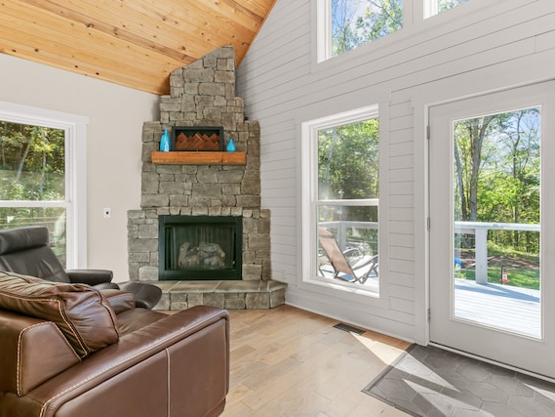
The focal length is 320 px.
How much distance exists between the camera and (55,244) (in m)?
3.44

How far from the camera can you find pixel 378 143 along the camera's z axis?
116 inches

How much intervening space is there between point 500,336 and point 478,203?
0.98 meters

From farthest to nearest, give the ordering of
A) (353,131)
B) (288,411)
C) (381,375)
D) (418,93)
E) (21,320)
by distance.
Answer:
1. (353,131)
2. (418,93)
3. (381,375)
4. (288,411)
5. (21,320)

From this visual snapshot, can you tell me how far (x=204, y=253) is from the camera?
4.06 metres

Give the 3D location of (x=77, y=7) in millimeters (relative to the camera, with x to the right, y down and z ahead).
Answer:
(-1845, -1856, 2946)

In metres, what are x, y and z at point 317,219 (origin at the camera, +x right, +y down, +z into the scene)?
(0.46, 0.12, 3.61)

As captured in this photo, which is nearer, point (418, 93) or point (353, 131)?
point (418, 93)

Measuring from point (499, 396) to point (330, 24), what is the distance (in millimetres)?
3554

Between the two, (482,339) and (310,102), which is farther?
(310,102)

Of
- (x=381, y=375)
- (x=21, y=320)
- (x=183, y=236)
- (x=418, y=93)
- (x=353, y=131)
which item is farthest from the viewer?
(x=183, y=236)

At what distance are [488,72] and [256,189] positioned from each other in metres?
2.59

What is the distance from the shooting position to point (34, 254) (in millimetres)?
2702

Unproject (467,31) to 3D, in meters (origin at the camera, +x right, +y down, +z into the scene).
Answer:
(1.43, -1.32, 2.34)

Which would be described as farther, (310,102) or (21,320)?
(310,102)

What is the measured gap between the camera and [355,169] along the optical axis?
10.7ft

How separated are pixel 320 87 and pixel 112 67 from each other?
2329 millimetres

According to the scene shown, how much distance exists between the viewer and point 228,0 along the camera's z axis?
3.54 m

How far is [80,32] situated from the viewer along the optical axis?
3128mm

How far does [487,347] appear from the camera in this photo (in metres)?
2.33

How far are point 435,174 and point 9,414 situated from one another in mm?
2806

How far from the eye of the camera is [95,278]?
2.79m

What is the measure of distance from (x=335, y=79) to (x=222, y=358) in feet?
9.03
